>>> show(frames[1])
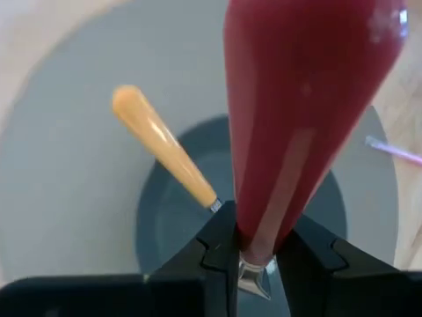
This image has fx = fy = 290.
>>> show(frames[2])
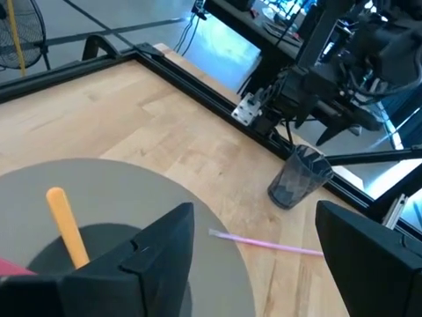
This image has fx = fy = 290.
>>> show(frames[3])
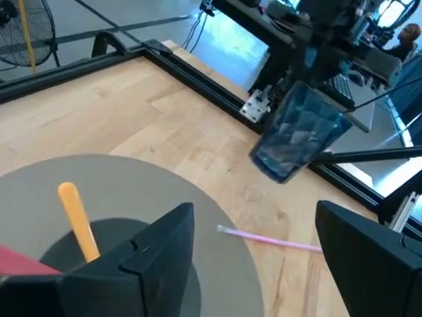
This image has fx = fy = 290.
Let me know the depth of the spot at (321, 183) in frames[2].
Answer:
20.7 inches
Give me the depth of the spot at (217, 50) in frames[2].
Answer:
135.3 inches
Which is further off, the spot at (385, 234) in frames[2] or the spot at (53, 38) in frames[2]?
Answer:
the spot at (53, 38) in frames[2]
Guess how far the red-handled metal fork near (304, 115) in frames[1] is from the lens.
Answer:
1.8 inches
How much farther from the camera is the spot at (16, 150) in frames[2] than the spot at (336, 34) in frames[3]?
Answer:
3.3 inches
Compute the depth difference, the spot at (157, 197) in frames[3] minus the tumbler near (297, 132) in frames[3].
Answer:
3.7 inches
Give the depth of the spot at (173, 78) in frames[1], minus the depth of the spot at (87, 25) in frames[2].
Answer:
-95.9 inches
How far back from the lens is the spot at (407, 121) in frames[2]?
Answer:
169.5 inches
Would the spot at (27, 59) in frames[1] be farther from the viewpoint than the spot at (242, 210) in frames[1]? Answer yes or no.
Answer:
yes
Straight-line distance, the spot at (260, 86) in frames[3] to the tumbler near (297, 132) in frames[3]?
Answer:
23.0 inches
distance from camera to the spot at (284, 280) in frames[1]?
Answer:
3.4 inches
